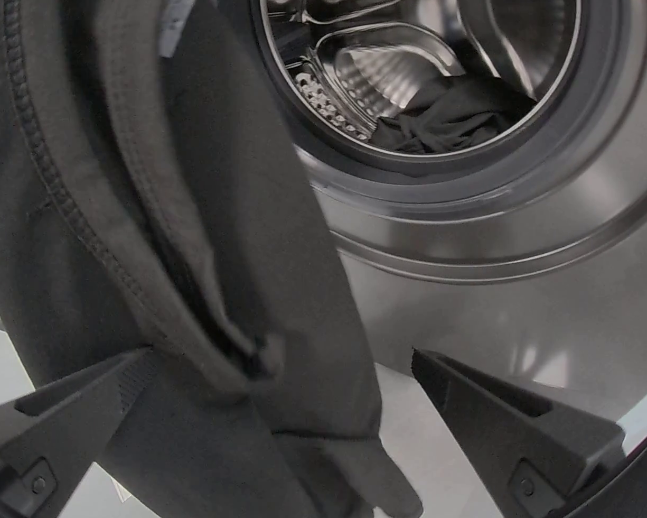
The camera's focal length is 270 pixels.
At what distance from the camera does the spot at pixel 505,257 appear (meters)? 0.197 m.
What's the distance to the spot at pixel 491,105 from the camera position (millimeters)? 242 mm.
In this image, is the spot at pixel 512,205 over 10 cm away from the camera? Yes.
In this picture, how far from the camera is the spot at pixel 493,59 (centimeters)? 29.0 cm.
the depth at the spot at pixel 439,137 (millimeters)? 263 mm.
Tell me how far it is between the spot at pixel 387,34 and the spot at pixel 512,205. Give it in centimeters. 36.6 cm.
